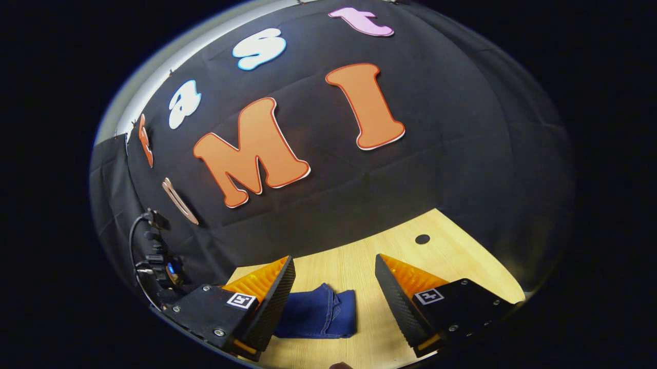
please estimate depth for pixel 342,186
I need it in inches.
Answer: Depth: 20.3 in.
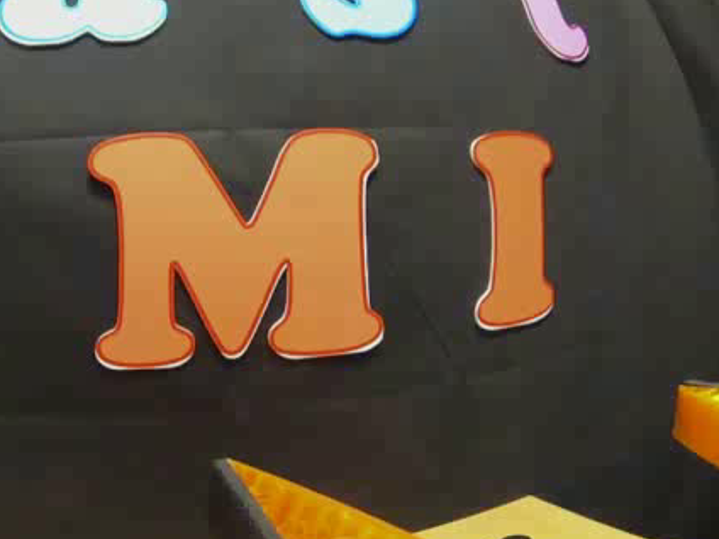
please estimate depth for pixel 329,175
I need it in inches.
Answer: Depth: 27.6 in.
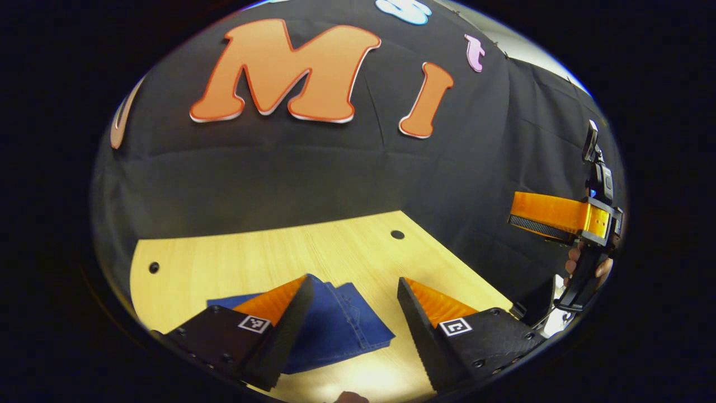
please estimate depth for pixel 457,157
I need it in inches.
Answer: Depth: 26.1 in.
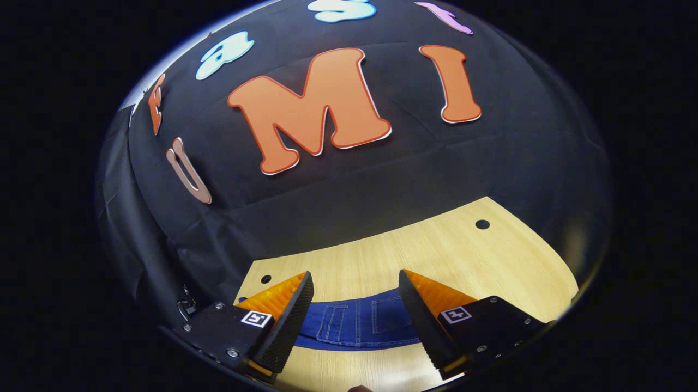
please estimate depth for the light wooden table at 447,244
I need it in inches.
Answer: Depth: 18.9 in.
